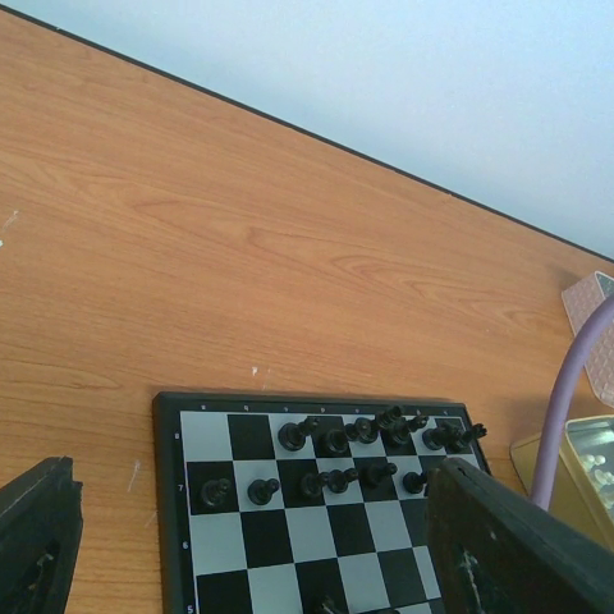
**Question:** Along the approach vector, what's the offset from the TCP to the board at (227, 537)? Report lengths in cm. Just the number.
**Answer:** 13.7

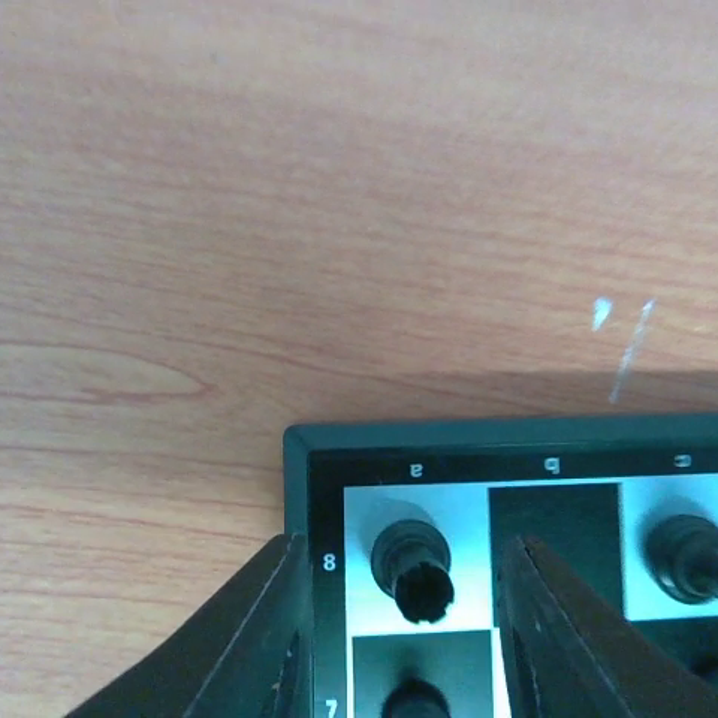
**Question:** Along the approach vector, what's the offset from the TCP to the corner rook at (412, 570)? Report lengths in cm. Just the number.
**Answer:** 0.9

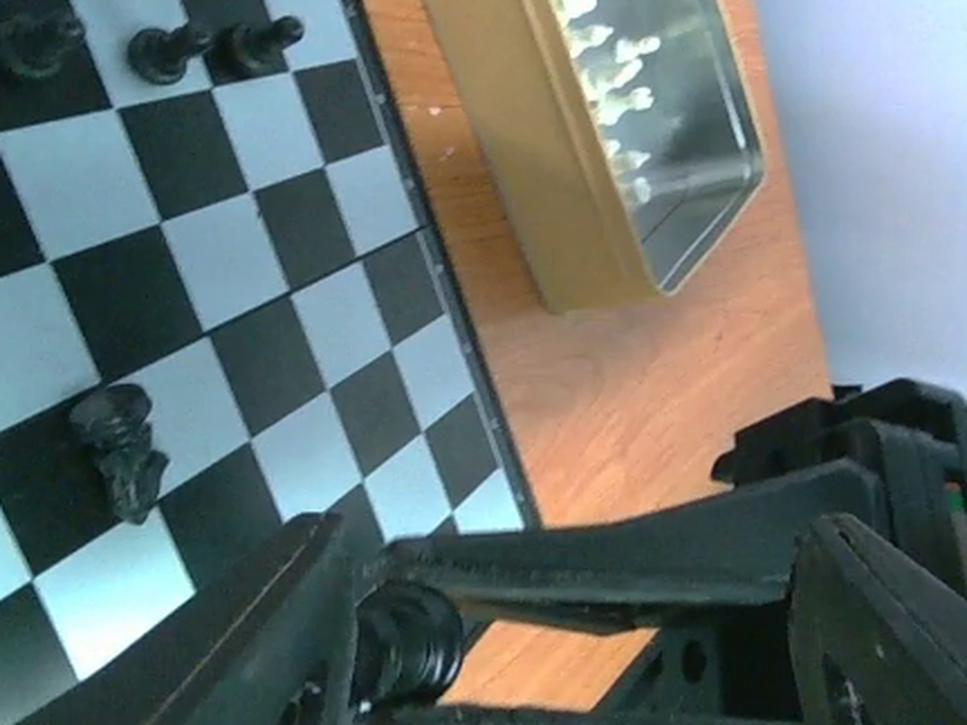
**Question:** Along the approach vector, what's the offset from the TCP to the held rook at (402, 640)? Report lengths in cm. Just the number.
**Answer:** 1.1

